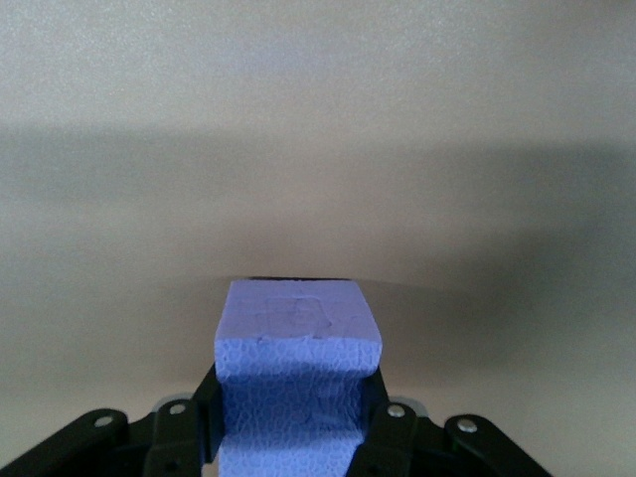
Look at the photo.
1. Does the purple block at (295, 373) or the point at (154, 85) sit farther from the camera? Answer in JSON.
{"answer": "point at (154, 85)"}
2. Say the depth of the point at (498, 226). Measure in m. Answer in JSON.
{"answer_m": 0.179}
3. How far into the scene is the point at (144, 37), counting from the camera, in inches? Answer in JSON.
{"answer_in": 5.9}
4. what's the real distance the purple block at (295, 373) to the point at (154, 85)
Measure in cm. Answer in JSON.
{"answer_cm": 12.7}
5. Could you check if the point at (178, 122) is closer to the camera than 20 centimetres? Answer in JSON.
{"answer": true}
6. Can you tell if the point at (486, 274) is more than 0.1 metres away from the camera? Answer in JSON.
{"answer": true}
